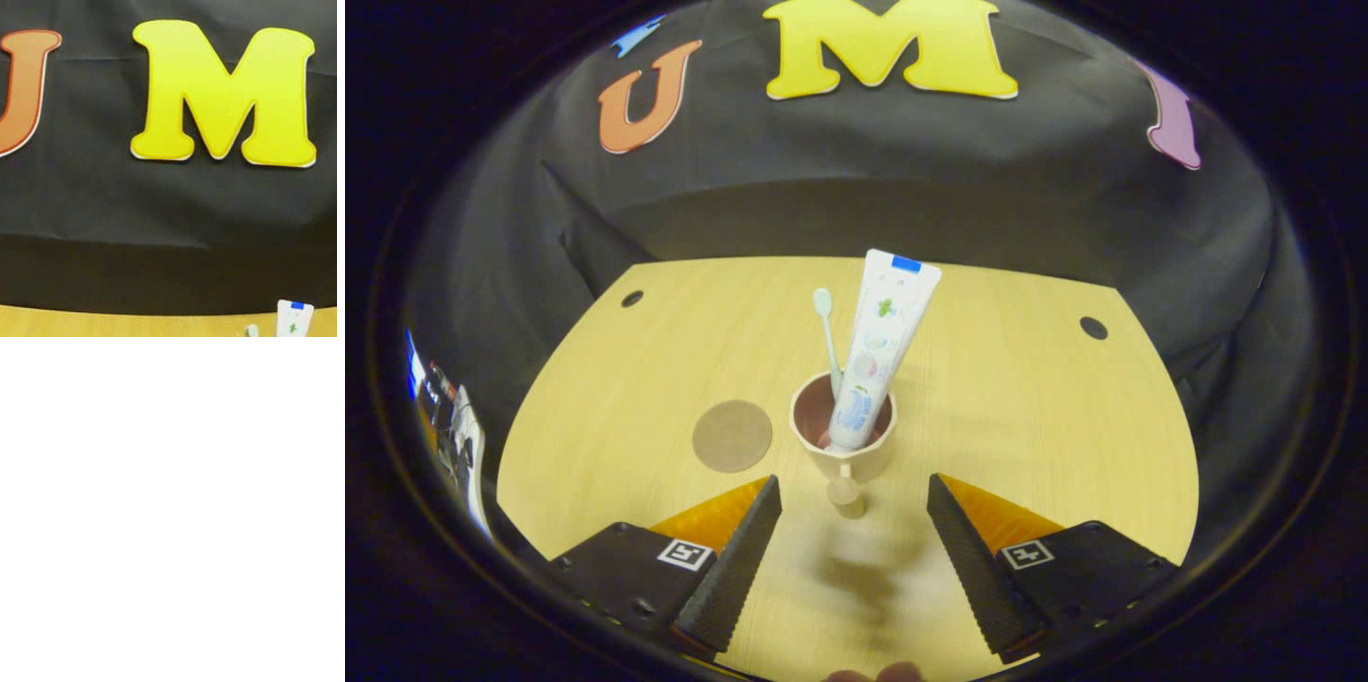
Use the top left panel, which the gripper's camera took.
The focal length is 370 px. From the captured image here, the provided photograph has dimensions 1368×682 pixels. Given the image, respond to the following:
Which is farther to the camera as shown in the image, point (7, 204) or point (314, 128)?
point (314, 128)

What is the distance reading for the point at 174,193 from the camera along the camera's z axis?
1.931ft

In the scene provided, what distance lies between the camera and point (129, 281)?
57.5cm

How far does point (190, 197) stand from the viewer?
59.1 cm

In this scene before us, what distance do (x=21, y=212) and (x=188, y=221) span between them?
280 mm

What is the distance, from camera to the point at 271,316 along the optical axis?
0.611m

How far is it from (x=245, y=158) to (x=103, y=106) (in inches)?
10.18

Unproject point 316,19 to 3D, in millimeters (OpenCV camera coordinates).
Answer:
(309, -346, 630)

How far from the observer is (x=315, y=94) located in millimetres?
622

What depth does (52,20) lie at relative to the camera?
1.927ft

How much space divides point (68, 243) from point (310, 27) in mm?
649

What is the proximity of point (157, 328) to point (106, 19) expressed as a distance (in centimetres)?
61.7

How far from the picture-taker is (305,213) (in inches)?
24.46

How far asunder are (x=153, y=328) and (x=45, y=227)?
26.5 cm

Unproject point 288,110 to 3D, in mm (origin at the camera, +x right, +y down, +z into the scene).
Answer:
(217, -122, 616)

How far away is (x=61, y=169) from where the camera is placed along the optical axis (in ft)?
1.865

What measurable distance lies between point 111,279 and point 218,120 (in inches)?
13.99

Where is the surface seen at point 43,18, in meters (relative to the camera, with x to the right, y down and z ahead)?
(-0.217, -0.325, 0.586)

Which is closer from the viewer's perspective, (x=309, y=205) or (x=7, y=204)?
(x=7, y=204)

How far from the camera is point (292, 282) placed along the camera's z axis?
62.3 centimetres
